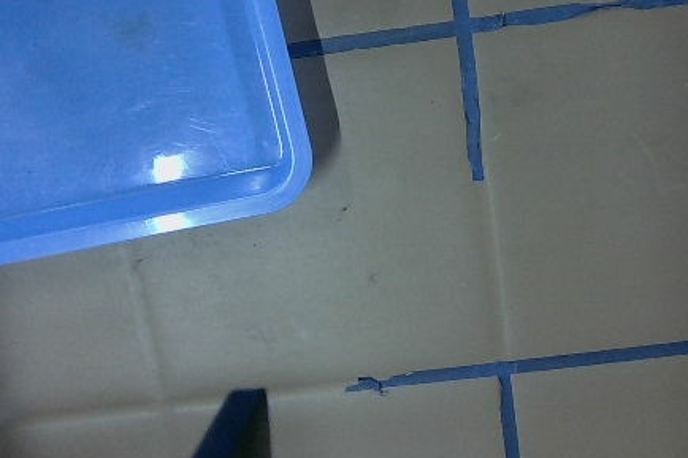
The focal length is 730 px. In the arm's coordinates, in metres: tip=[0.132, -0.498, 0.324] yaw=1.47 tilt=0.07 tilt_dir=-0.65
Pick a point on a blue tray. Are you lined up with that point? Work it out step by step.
Blue tray: pixel (111, 92)
Going straight down, the gripper lands at: (471, 150)
Offset right in the picture ≈ -0.235 m
Offset up in the picture ≈ 0.043 m
Picture right, in the arm's axes = (cos(yaw), sin(yaw)) = (cos(1.47), sin(1.47)) = (0.101, 0.995)
Picture up, in the arm's axes = (-sin(yaw), cos(yaw)) = (-0.995, 0.101)
Move = offset right × picture right + offset up × picture up = -0.235 × (0.101, 0.995) + 0.043 × (-0.995, 0.101) = (-0.067, -0.229) m
Goal = tip + move = (0.132, -0.498) + (-0.067, -0.229) = (0.065, -0.727) m
Distance to move = √((-0.067)² + (-0.229)²) = 0.239 m
Lined up (within 0.02 m)? 0.239 ≥ 0.02, so no
